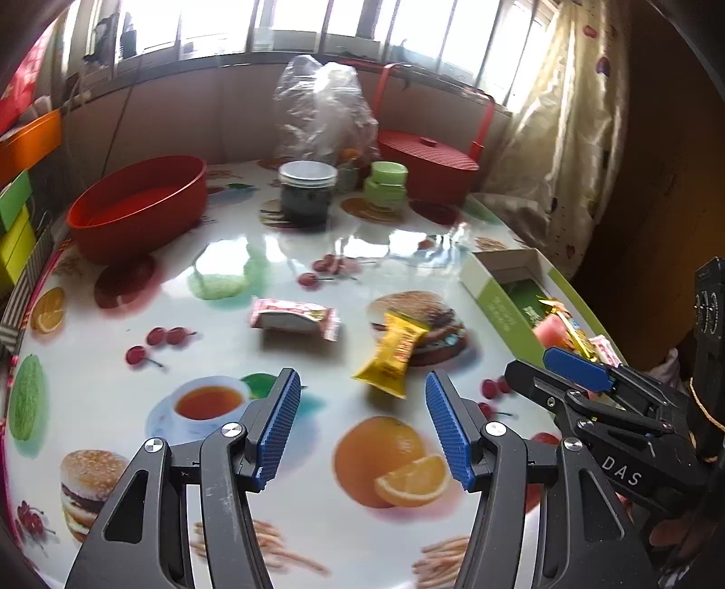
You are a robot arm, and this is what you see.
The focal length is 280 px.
The camera is separated from the surface at (437,154) by 420 millimetres.
The straight-line distance between the gold bar at (393,356) and the red bowl at (135,206) is 421 millimetres.
The camera is separated from the gold bar at (393,356) by 198 millimetres.
In camera coordinates, the green tub at (385,183) has a depth of 355 millimetres.
Between the red lidded basket at (428,163) and the dark jar at (308,193), the one lying at greater depth is the red lidded basket.
Comparing the surface at (398,517) and the red bowl at (135,206), the more distant object is the red bowl at (135,206).
The nearer to the camera, of the surface at (212,218) and the surface at (382,317), is the surface at (382,317).
